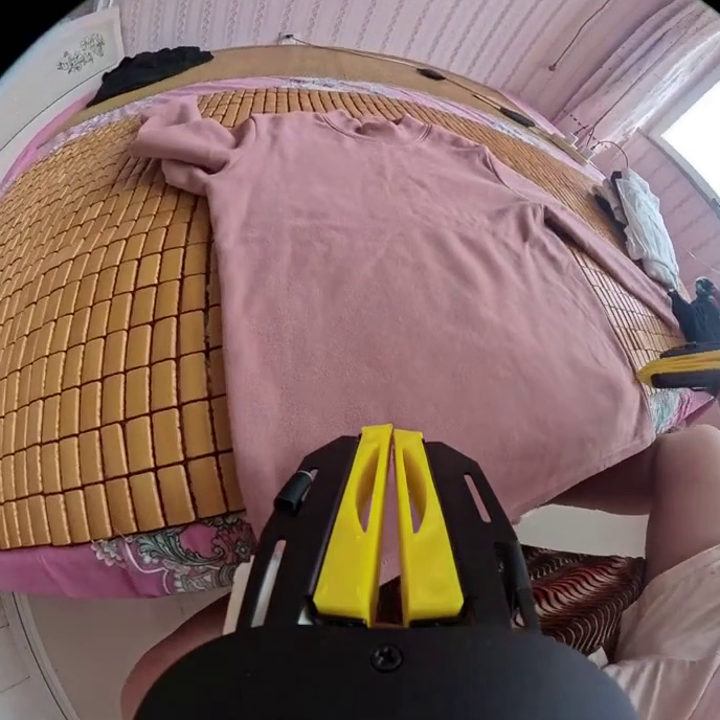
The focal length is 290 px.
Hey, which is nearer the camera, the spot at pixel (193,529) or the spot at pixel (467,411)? The spot at pixel (193,529).
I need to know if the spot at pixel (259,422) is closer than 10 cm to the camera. Nope.
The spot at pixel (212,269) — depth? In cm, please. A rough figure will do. 27 cm.
